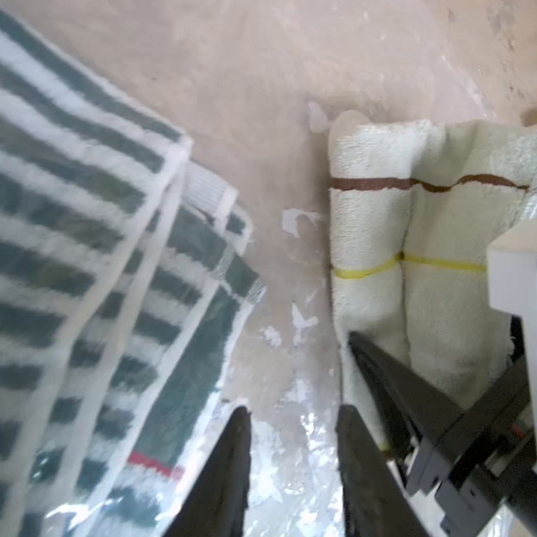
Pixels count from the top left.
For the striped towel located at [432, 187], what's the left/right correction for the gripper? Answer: About 8.0 centimeters to the right, I think.
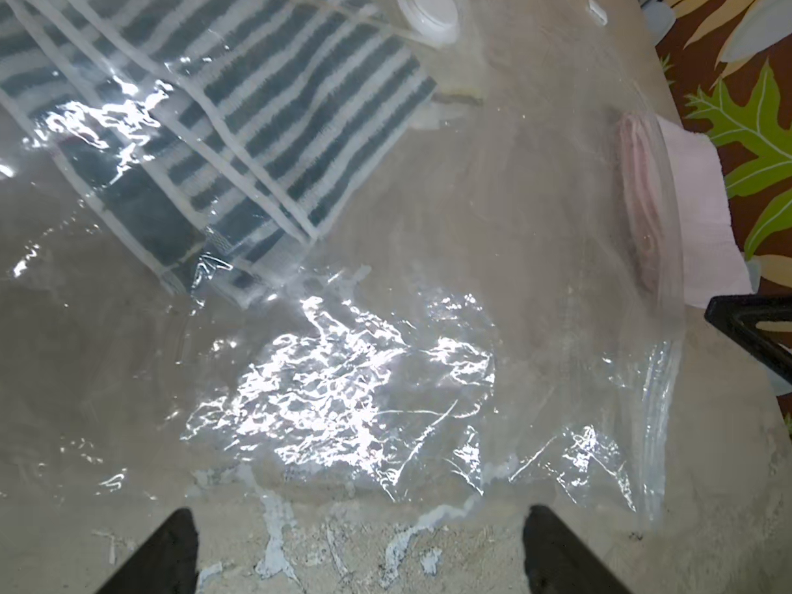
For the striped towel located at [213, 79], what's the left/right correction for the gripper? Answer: About 8.0 centimeters to the left, I think.
